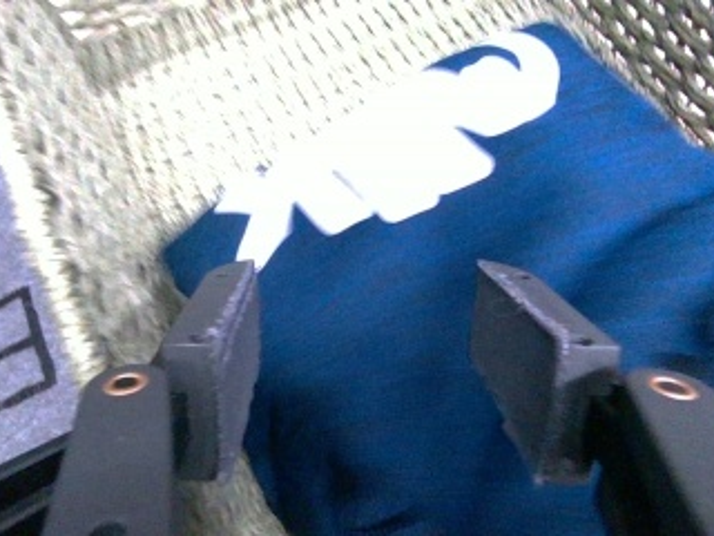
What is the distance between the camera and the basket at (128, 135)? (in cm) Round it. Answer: Around 24cm
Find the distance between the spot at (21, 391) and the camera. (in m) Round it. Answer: Around 0.82m
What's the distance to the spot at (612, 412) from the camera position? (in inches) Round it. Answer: Around 3in
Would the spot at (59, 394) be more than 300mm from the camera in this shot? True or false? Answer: True
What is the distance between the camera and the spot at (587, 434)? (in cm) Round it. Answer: Around 7cm
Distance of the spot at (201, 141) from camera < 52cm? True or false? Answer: True
